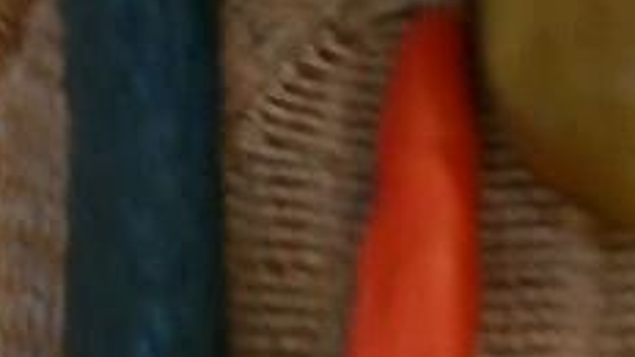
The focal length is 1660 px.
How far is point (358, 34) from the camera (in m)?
0.417
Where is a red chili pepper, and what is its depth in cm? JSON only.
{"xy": [416, 311], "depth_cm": 36.1}
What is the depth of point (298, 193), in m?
0.407
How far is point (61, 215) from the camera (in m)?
0.396
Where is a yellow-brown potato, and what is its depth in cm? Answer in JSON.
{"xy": [611, 56], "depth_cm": 34.4}
